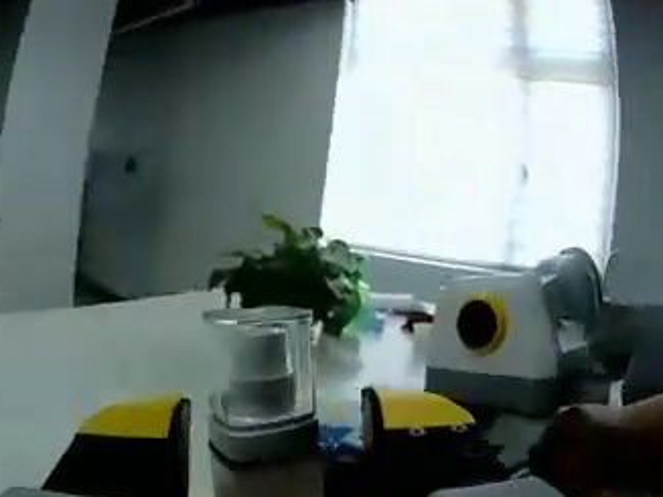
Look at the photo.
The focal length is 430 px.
Q1. How far back from the lens is pixel 536,3, in m?
A1. About 2.1 meters

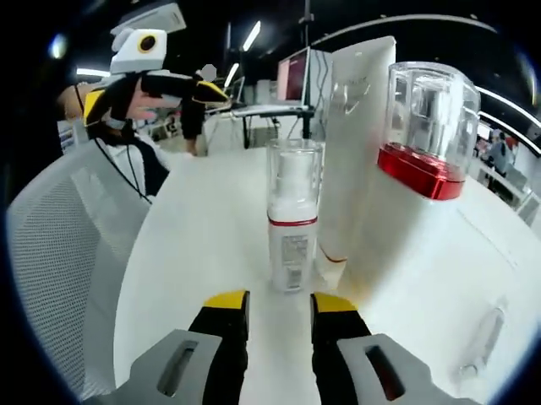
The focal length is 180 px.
Q2. How far back from the lens is the white tube at 355,152, in m?
A2. About 0.1 meters

